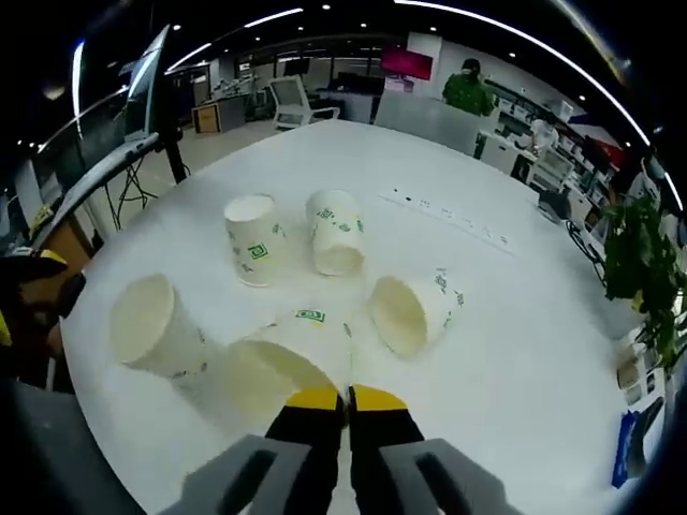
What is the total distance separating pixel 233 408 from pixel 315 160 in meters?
0.511

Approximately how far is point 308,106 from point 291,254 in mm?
1729

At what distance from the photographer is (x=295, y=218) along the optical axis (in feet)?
1.063

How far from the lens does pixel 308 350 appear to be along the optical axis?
91mm

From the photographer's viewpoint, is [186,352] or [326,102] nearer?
[186,352]

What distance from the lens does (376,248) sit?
29.1cm

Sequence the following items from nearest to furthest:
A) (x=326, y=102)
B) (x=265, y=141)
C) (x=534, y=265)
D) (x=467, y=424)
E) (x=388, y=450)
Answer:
(x=388, y=450)
(x=467, y=424)
(x=534, y=265)
(x=265, y=141)
(x=326, y=102)

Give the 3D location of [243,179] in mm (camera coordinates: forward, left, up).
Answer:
(408, 212, 197)

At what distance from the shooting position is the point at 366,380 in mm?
182

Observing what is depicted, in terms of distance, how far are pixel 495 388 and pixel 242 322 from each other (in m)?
0.273

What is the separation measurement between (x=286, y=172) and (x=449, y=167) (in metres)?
0.458

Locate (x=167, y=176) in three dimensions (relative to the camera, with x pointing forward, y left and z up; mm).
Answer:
(2063, 2303, 1275)

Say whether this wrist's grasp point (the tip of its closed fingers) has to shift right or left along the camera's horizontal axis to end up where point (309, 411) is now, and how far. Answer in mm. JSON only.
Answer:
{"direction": "left", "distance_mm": 25}

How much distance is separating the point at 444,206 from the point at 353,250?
0.269 metres

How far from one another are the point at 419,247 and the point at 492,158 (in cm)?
243.3

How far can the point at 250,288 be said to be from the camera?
237mm

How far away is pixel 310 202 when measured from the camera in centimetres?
25.0

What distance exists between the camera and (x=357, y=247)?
22.8cm

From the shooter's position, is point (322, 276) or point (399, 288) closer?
point (399, 288)

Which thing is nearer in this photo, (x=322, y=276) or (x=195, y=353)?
(x=195, y=353)

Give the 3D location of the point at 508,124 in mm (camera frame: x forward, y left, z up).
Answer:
(2562, -2950, 2688)

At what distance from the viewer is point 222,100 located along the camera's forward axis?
2.902 meters

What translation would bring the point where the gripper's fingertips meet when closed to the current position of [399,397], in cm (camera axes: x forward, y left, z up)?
(4.5, -3.7, -5.3)

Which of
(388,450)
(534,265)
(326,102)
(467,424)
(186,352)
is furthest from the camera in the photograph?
(326,102)

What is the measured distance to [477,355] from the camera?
0.656 feet

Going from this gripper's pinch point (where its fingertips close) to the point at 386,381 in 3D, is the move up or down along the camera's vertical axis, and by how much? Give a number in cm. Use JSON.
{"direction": "down", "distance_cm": 4.0}

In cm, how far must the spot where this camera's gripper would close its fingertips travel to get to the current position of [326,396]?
4.5
